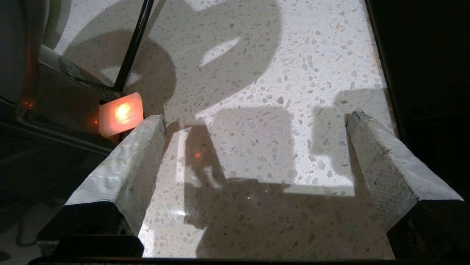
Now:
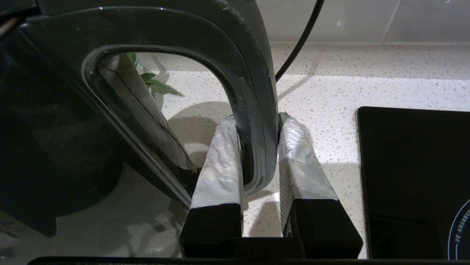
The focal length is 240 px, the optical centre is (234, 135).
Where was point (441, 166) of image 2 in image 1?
out of view
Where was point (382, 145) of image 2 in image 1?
out of view
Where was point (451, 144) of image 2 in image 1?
out of view
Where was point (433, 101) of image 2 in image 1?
out of view
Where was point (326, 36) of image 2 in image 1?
out of view
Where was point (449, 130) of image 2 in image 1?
out of view
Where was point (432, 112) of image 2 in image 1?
out of view
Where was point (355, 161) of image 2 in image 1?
out of view
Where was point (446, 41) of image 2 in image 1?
out of view
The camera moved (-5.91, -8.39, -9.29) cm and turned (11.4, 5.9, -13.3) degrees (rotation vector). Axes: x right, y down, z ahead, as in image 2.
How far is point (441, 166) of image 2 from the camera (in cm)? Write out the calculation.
Match in image 1: out of view, so can't triangulate
Depth by eye ≈ 24.7 cm
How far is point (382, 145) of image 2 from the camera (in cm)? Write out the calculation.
Match in image 1: out of view, so can't triangulate
Depth by eye ≈ 26.7 cm
